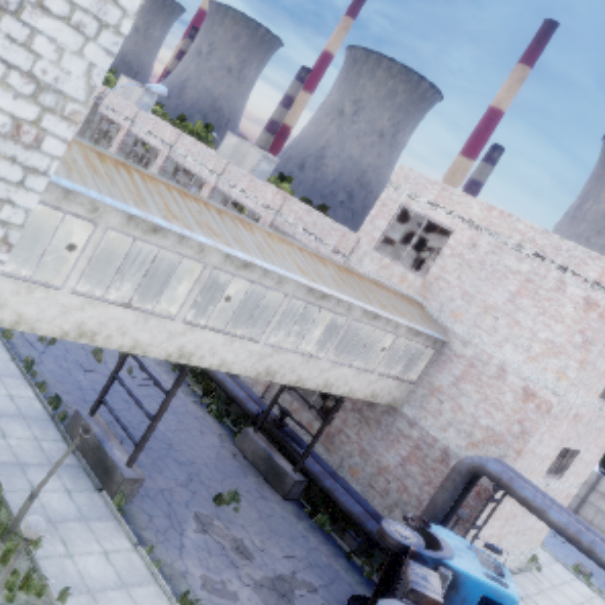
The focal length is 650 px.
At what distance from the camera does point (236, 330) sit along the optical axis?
68.3ft

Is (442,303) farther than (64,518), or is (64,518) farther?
(442,303)

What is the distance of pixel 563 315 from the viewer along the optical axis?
76.4 feet

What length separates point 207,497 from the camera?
804 inches

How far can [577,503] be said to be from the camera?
45.5 meters

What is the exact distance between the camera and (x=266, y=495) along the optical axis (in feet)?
76.2

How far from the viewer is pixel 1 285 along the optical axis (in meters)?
11.1

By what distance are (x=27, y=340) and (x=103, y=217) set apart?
1250cm

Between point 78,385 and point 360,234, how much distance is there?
42.7 ft

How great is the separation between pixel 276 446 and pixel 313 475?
12.1 ft

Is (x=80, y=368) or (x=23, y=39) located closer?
(x=23, y=39)

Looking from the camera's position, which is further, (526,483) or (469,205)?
(469,205)

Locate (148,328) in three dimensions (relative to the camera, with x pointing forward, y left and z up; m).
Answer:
(14.23, 3.46, -0.53)

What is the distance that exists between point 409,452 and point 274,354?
915 cm

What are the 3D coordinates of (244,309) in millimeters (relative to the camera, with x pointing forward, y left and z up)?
(21989, 2062, -155)

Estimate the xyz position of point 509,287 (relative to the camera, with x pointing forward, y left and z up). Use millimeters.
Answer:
(24339, -6958, 700)

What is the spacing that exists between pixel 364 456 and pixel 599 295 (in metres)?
9.84

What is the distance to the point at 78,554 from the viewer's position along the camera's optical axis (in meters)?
14.7

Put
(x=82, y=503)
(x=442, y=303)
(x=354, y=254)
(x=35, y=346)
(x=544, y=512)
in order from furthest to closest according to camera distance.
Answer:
(x=354, y=254) → (x=442, y=303) → (x=35, y=346) → (x=544, y=512) → (x=82, y=503)

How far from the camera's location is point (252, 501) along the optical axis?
873 inches

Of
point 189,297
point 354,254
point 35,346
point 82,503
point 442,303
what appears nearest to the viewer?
point 189,297

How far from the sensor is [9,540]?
1335 centimetres

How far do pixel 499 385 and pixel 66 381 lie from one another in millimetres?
14658
